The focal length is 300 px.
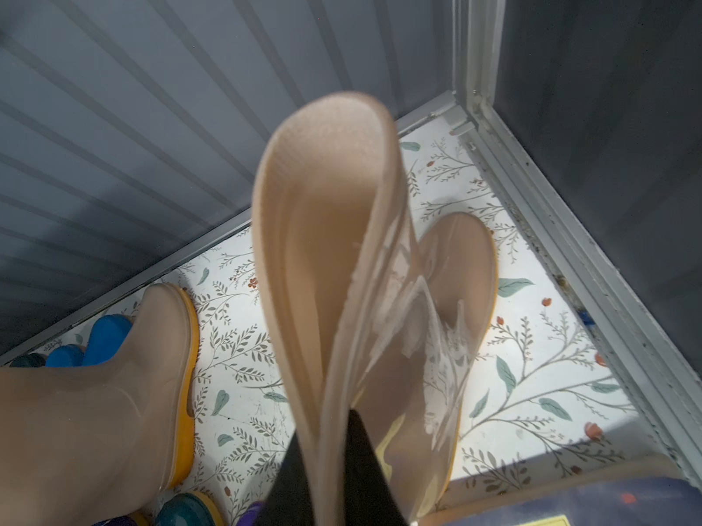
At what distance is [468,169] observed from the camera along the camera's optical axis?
1.108 feet

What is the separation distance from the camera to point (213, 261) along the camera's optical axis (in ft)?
1.407

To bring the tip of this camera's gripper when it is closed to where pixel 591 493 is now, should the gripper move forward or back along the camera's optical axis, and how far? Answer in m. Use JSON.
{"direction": "forward", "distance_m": 0.126}

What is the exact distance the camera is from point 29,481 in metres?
0.211

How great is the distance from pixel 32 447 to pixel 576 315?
1.514 ft

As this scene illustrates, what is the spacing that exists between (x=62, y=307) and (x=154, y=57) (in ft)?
1.640

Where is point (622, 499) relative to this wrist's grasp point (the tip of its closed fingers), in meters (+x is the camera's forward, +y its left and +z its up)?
(0.119, -0.189, -0.100)

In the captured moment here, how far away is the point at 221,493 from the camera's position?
327mm

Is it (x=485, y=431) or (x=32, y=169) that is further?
(x=32, y=169)

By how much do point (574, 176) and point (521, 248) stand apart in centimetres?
8.6

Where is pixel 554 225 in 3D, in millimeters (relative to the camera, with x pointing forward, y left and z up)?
(318, -210, 36)

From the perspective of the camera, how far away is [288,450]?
7.5 cm

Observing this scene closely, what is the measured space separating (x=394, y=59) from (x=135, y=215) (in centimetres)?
38.8

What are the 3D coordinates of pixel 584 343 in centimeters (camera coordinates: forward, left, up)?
(26.1, -19.5, -6.3)

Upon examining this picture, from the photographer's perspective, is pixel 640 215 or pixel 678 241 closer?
pixel 678 241

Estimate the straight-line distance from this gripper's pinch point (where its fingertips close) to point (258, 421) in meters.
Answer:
0.289

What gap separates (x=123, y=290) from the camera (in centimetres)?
48.7

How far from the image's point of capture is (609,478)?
8.71 inches

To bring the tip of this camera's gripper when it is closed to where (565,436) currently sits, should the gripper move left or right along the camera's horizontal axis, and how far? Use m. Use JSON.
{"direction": "right", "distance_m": 0.176}

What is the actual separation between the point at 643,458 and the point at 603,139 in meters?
0.225

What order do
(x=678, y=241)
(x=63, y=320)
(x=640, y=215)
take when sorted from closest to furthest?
(x=678, y=241)
(x=640, y=215)
(x=63, y=320)

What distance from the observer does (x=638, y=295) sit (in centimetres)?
29.3

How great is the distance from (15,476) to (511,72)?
553 millimetres

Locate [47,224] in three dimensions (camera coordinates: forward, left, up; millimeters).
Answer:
(355, 391, 46)

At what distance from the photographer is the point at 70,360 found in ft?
1.380

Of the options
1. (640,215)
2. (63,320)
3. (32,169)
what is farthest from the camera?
(63,320)

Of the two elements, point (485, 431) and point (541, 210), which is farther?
point (541, 210)
